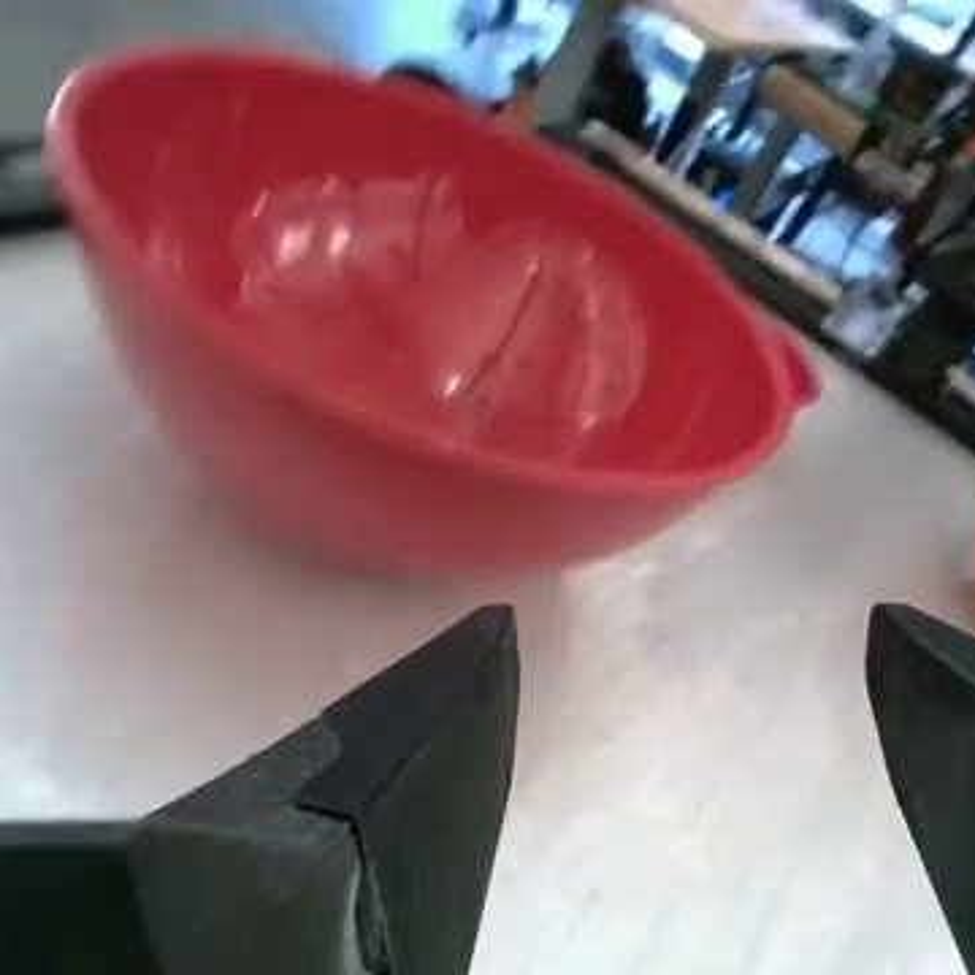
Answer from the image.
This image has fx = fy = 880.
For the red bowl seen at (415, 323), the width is 20.2 centimeters.
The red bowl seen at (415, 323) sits 38.5 centimeters from the camera.
